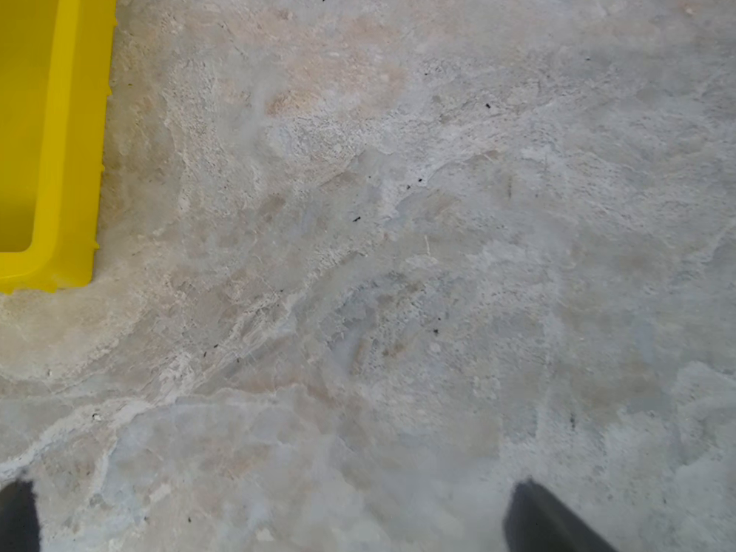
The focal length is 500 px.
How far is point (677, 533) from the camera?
28.4 centimetres

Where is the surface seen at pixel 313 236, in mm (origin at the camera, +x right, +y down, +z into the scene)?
(-33, -22, 280)

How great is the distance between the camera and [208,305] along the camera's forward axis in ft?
0.857

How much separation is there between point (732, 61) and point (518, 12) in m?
0.137

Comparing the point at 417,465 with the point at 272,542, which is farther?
the point at 417,465

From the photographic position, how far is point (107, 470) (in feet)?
0.778

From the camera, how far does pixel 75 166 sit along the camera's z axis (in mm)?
212

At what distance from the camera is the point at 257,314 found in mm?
266

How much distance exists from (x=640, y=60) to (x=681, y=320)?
6.11 inches

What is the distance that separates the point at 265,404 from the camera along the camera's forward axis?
0.257m

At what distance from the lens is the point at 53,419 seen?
236 millimetres

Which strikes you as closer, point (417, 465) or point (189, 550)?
point (189, 550)

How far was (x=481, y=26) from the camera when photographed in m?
0.329

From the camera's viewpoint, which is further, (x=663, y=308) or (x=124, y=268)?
(x=663, y=308)

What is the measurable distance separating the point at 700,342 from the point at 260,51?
0.293 m

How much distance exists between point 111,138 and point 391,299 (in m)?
0.185

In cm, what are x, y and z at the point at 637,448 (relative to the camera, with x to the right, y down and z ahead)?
(13.1, 7.8, 28.9)
